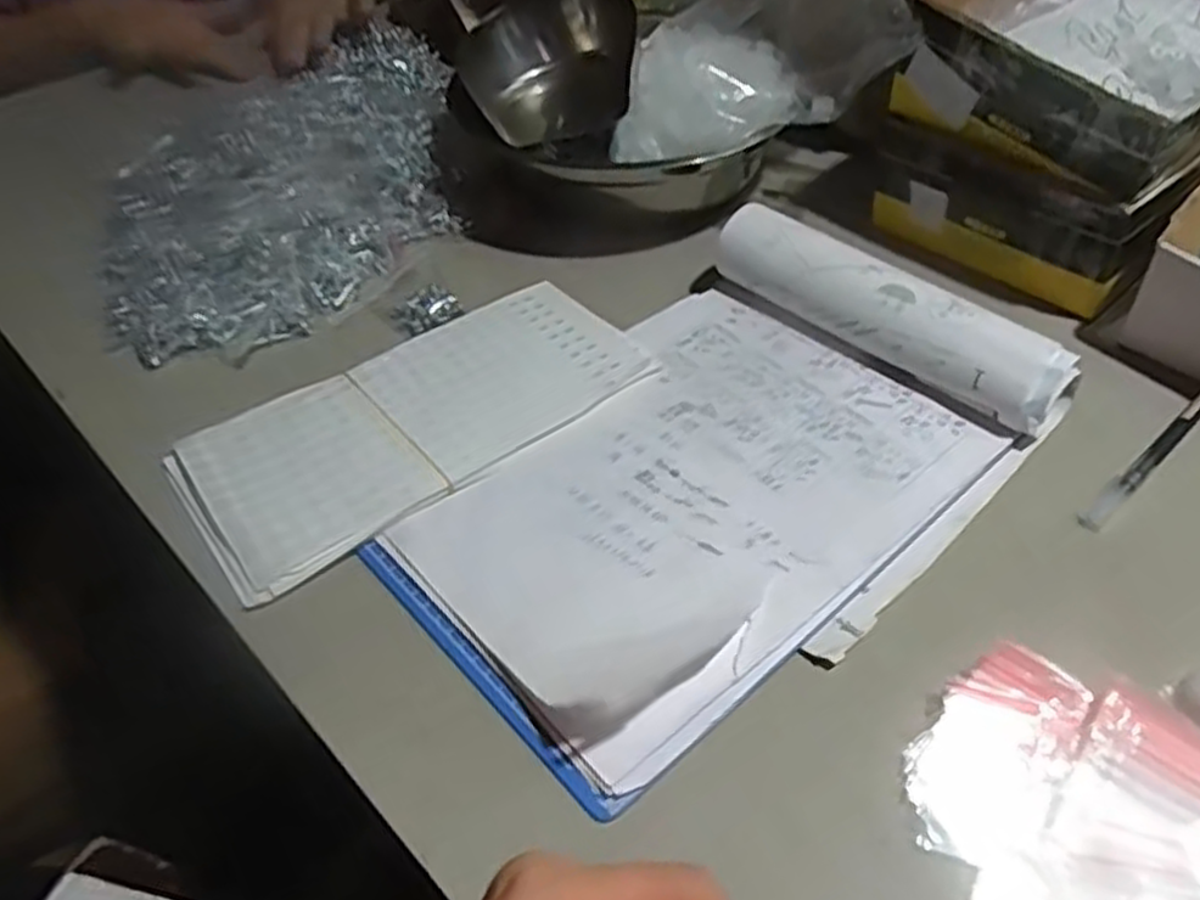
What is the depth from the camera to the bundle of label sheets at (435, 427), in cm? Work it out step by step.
Opposite edges: (205, 542), (592, 312)
Physical size across the view ≈ 24.8 cm
Apparent size = √((592 − 205)² + (542 − 312)²) = 450 px
Focal length ≈ 870 px
Distance = focal length × physical size / apparent size = 870 × 24.8 / 450 = 47.9 cm
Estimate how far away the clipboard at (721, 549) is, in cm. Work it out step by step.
Opposite edges: (511, 727), (976, 303)
Physical size across the view ≈ 31.8 cm
Apparent size = √((976 − 511)² + (727 − 303)²) = 629 px
Distance = focal length × physical size / apparent size = 870 × 31.8 / 629 = 44.0 cm
